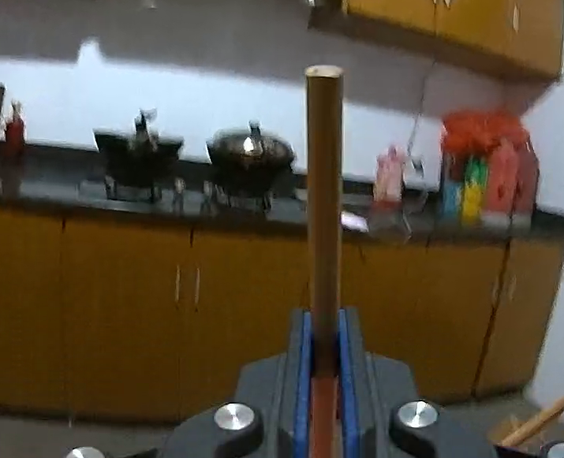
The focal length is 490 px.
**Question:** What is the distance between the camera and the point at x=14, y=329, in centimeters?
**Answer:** around 130.4 centimeters

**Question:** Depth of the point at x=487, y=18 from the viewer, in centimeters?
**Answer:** around 173.7 centimeters

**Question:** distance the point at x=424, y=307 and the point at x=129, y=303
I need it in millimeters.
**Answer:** around 1009 millimeters

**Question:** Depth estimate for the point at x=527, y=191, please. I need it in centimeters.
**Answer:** around 197.3 centimeters

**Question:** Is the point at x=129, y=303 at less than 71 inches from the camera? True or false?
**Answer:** true

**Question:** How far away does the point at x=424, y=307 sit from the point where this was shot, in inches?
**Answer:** around 66.0 inches

